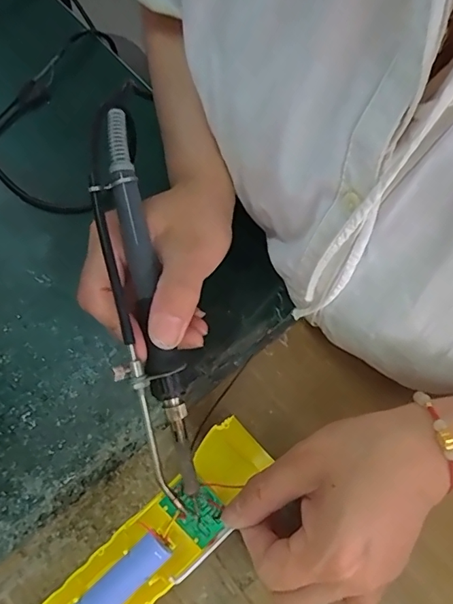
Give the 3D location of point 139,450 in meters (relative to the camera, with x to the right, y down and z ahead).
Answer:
(-0.055, 0.094, 0.290)

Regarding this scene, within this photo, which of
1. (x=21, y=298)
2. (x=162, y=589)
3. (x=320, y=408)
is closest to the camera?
(x=162, y=589)

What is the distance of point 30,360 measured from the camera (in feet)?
1.039

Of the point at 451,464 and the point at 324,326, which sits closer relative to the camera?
the point at 451,464

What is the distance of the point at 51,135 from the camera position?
427 mm

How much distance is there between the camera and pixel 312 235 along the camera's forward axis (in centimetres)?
24.5

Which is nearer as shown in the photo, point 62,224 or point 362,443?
point 362,443

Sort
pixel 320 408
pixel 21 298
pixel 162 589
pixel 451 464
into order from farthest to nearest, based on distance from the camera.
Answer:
1. pixel 21 298
2. pixel 320 408
3. pixel 162 589
4. pixel 451 464

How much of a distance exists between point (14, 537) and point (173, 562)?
0.331 feet

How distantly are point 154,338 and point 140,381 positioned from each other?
0.073ft

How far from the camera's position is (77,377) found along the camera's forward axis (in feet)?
1.027

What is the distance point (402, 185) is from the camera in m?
0.199

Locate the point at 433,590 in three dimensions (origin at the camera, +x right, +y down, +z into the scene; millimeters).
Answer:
(116, 161, 254)

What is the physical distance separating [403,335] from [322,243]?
0.207 feet

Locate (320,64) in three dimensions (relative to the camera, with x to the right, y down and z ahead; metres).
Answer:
(0.039, -0.098, 0.203)

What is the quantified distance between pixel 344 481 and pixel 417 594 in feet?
0.351

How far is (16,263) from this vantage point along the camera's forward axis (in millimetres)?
344

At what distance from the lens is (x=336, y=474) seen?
0.213 metres

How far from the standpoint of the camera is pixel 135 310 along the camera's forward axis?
0.238 m

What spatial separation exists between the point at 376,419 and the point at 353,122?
0.450 feet

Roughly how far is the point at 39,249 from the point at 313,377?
218mm

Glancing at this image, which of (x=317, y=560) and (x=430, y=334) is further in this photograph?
(x=430, y=334)

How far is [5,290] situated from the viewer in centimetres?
33.6
